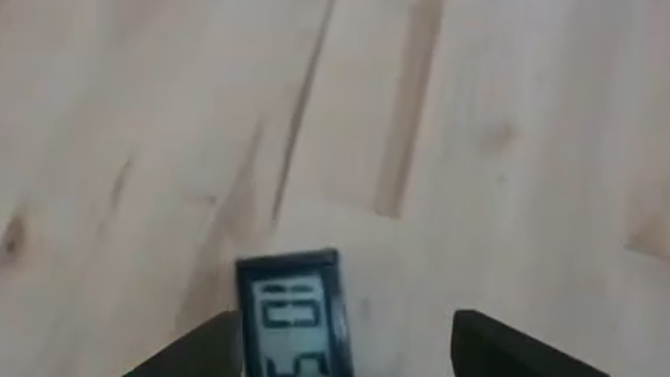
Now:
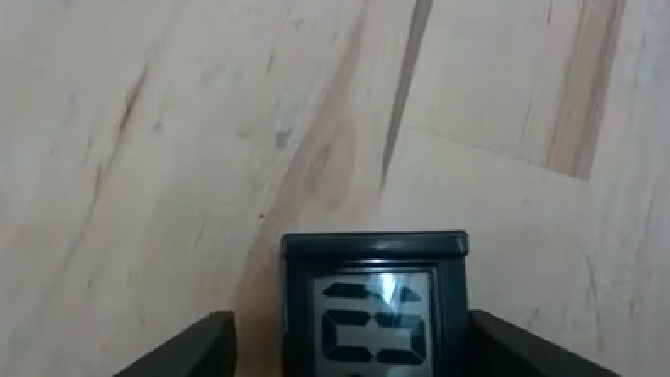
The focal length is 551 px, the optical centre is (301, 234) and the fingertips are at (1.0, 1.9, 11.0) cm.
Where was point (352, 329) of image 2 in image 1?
[278, 310]
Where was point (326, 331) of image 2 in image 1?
[263, 312]
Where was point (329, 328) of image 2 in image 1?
[265, 310]
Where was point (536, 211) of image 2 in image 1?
[369, 238]
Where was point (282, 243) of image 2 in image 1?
[233, 263]
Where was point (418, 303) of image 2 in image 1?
[314, 292]
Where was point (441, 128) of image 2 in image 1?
[310, 188]
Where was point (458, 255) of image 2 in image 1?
[333, 263]
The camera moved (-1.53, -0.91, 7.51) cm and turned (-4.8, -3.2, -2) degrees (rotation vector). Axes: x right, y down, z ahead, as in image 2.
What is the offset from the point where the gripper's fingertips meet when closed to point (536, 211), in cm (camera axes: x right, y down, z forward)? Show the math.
Match in image 1: (369, 238)
Lens distortion: small
Without the rotation = (369, 238) rotated by (4.8, 3.2, 2) degrees = (401, 195)
Disparity in x = 401 - 536 = -135 px
Pixels from centre = 401 - 301 = 100 px
Depth = (focal length * move right - pixels from centre * move ahead) / disparity = (551 * (-1.53) - 100 * 7.51) / (-135) = (-843.03 - 751) / (-135) = -1594.03 / (-135) = 11.8 cm
Right of the camera = (x - centre x) * depth / focal length = (536 - 301) * 11.8 / 551 = 5.0 cm
Down from the camera = (y - centre y) * depth / focal length = (211 - 234) * 11.8 / 551 = -0.5 cm
Offset = (right, down, depth) - fingertips = (5.0, -0.5, 11.8) - (1.0, 1.9, 11.0) = (4.0, -2.4, 0.8) cm
Is that point where the fingertips would close? no
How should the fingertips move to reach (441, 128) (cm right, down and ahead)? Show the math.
Match in image 1: (310, 188)
Lens distortion: small
Without the rotation = (310, 188) rotated by (4.8, 3.2, 2) degrees = (344, 142)
Disparity in x = 344 - 441 = -97 px
Pixels from centre = 344 - 301 = 43 px
Depth = (focal length * move right - pixels from centre * move ahead) / disparity = (551 * (-1.53) - 43 * 7.51) / (-97) = (-843.03 - 322.93) / (-97) = -1165.96 / (-97) = 12.0 cm
Right of the camera = (x - centre x) * depth / focal length = (441 - 301) * 12.0 / 551 = 3.0 cm
Down from the camera = (y - centre y) * depth / focal length = (128 - 234) * 12.0 / 551 = -2.3 cm
Offset = (right, down, depth) - fingertips = (3.0, -2.3, 12.0) - (1.0, 1.9, 11.0) = (2.0, -4.2, 1.0) cm
Is that point where the fingertips would close? no
